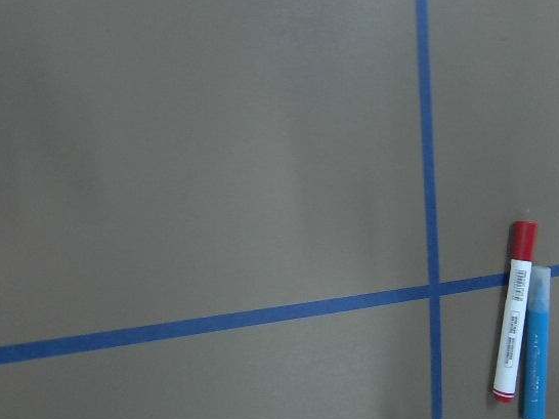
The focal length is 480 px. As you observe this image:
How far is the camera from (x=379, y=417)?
345mm

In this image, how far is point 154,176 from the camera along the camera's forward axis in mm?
283

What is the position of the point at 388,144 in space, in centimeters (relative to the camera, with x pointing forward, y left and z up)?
(33.4, -7.7, 4.6)

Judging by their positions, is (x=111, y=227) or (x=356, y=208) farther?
(x=356, y=208)

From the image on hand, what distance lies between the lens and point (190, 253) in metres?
0.293

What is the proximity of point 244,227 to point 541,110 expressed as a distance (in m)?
0.261

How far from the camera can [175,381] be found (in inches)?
11.61

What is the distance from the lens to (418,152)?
0.342 m

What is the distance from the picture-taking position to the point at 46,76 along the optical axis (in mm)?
262

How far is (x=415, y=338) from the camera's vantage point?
35.1 centimetres

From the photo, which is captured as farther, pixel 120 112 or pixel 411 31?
pixel 411 31

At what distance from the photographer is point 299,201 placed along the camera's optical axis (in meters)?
0.314

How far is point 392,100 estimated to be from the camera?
1.090ft

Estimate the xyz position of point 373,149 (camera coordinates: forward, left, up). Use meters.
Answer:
(0.330, -0.065, 0.042)

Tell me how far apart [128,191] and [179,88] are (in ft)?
0.222

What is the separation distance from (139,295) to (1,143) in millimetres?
111

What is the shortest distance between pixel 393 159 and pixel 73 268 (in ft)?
0.719

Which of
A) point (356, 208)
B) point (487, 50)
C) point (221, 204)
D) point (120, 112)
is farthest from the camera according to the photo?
point (487, 50)

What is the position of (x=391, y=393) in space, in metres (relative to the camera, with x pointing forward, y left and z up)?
(0.347, -0.083, -0.136)

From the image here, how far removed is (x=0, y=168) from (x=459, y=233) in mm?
306

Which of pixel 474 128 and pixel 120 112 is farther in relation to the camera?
pixel 474 128

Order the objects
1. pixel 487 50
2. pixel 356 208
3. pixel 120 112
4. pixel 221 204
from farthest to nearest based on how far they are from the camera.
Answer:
1. pixel 487 50
2. pixel 356 208
3. pixel 221 204
4. pixel 120 112

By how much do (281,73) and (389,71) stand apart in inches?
3.17
